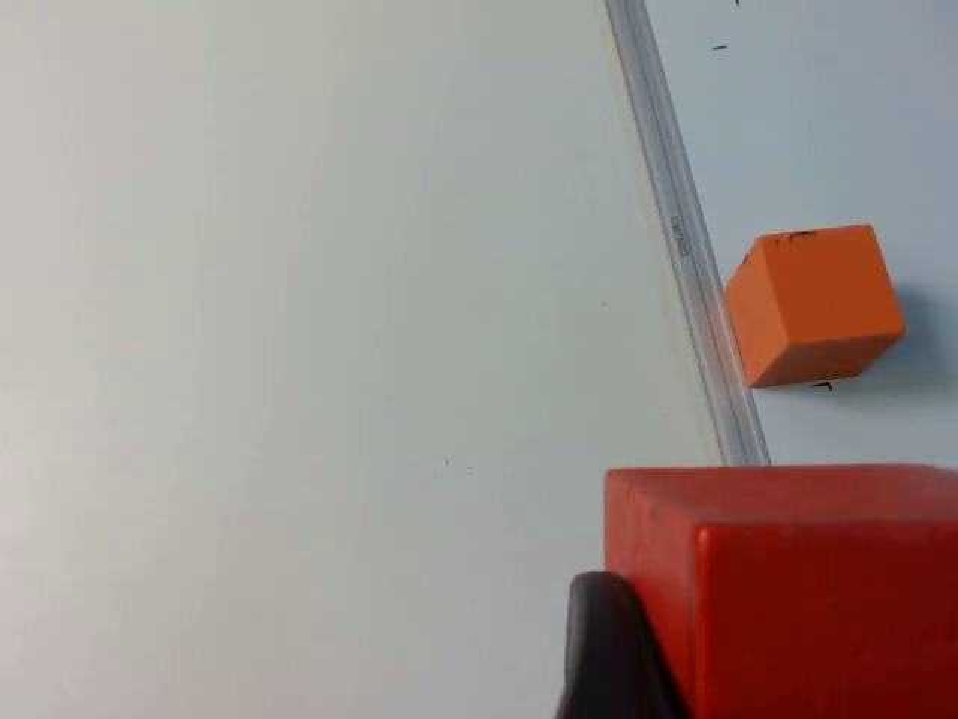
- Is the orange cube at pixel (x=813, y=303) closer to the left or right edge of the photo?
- right
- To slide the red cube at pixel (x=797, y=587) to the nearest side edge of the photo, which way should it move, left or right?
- right
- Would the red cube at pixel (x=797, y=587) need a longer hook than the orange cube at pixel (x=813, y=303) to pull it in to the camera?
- no
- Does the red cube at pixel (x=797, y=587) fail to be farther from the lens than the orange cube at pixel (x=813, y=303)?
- yes
